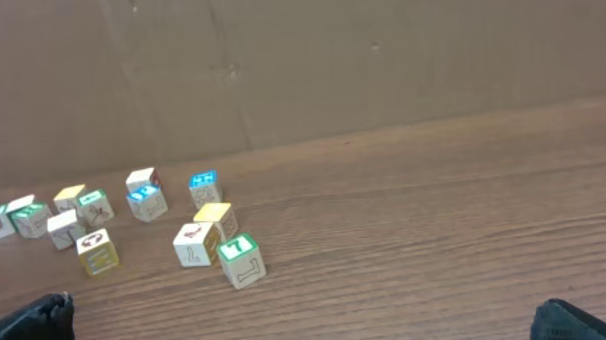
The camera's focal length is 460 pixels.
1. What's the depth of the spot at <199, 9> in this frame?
Approx. 57.3 cm.
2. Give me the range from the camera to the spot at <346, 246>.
Approx. 41.3 cm.
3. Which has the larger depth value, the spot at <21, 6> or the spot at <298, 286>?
The spot at <21, 6>.
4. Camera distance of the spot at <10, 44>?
Approx. 62.5 cm.
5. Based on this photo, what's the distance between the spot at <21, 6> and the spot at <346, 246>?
Approx. 53.2 cm.
